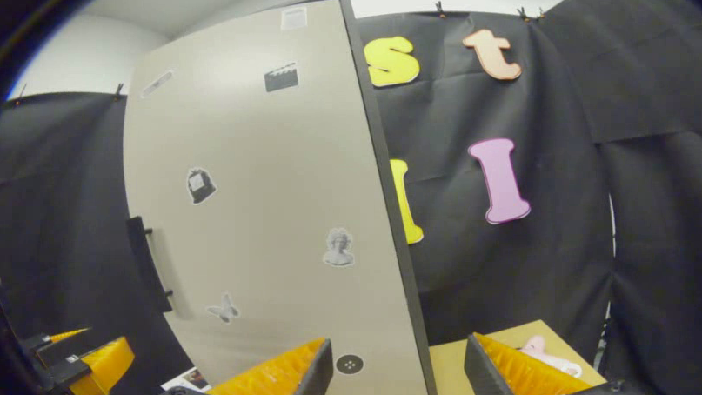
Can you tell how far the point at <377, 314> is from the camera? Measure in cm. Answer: The scene depth at the point at <377, 314> is 35.0 centimetres.
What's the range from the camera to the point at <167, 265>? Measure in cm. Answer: The camera is separated from the point at <167, 265> by 37.2 centimetres.
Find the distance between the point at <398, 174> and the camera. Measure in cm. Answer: The image puts the point at <398, 174> at a depth of 98.7 centimetres.
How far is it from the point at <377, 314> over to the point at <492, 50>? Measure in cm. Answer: The point at <492, 50> lies at a distance from the point at <377, 314> of about 123.7 centimetres.
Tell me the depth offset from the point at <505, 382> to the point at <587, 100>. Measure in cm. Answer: The distance from the camera to the point at <587, 100> exceeds that to the point at <505, 382> by 69.5 centimetres.
